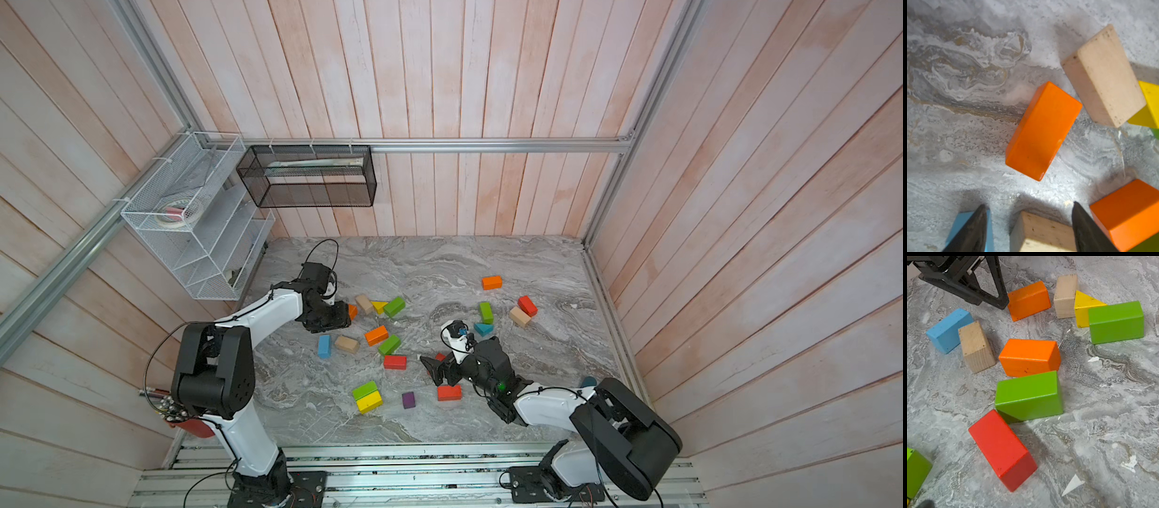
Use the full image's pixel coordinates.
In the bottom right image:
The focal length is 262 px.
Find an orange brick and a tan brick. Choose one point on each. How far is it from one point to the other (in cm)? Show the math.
Orange brick: at (1028, 299), depth ≈ 36.6 cm
Tan brick: at (975, 345), depth ≈ 30.8 cm
Offset in the image plane ≈ 8.4 cm
Depth offset = 36.6 - 30.8 = 5.8 cm
Distance = √(offset in the image plane² + depth offset²) = √(8.4² + 5.8²) = 10.2 cm
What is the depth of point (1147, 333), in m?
0.309
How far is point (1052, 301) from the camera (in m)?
0.396
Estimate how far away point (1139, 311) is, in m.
0.291
